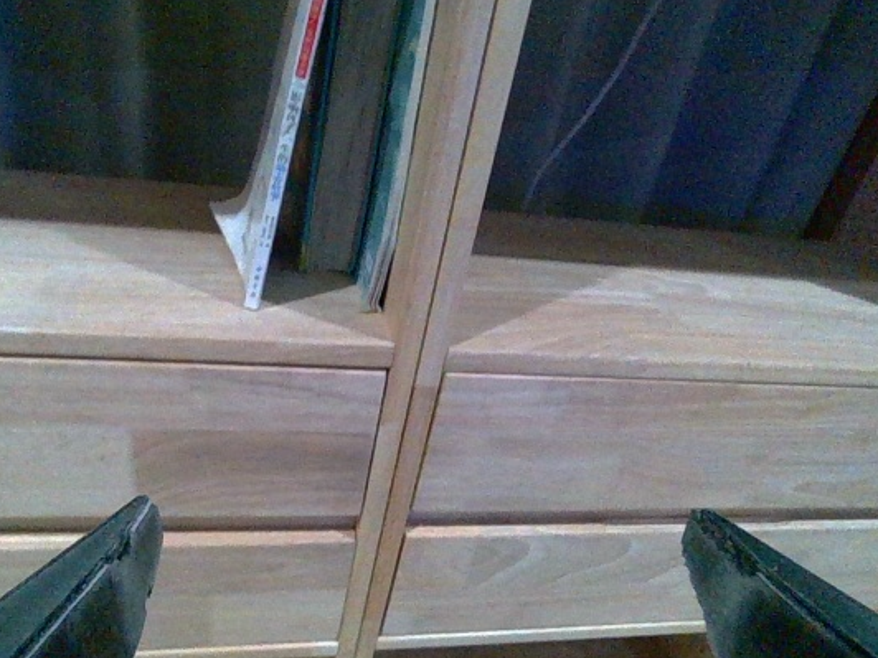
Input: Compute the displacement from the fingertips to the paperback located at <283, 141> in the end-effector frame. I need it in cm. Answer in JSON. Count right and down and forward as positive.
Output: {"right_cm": -5.3, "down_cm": -0.3, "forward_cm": 32.3}
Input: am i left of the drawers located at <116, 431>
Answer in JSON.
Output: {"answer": false}
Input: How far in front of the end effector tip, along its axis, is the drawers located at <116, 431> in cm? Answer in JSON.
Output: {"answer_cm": 27.8}
